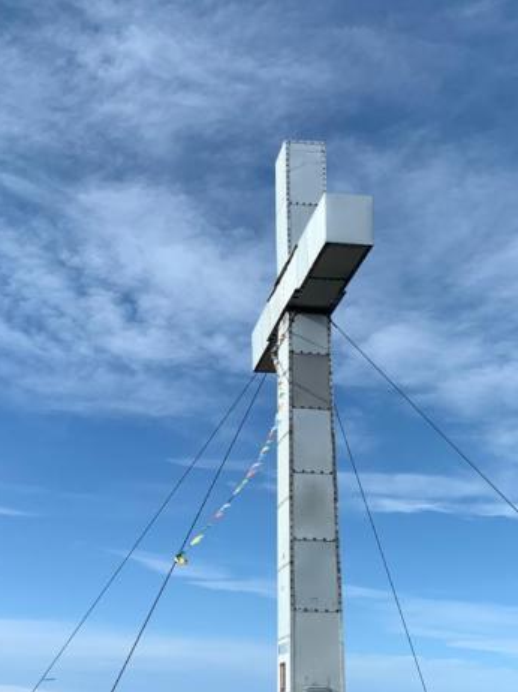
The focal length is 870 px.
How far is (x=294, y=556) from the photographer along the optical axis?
507 inches

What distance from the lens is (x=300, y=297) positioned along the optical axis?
14.0 meters

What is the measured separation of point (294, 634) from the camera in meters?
12.4

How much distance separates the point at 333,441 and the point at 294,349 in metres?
1.58

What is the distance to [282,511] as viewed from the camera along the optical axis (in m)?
13.5

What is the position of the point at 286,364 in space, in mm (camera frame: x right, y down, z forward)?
(423, 323, 14042)

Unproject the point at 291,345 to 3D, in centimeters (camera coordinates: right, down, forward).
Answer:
(49, 1, 1400)

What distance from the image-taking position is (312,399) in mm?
13839

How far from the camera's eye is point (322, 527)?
13.1 metres

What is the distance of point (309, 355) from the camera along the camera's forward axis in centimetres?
1403

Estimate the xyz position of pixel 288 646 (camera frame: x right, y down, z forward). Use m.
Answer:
(0.41, 4.37, 12.53)

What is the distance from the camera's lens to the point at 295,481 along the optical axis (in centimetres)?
1326

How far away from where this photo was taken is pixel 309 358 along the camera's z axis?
46.0 ft
